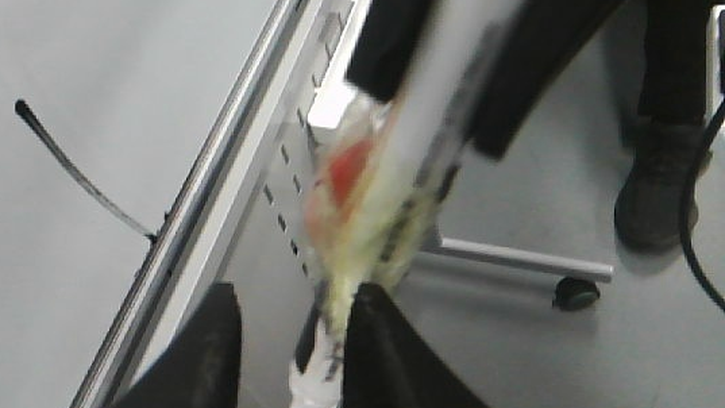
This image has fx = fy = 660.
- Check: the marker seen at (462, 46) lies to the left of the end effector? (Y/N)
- N
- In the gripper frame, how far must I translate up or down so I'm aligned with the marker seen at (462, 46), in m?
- Up by 0.050m
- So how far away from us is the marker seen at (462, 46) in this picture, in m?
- 0.101m
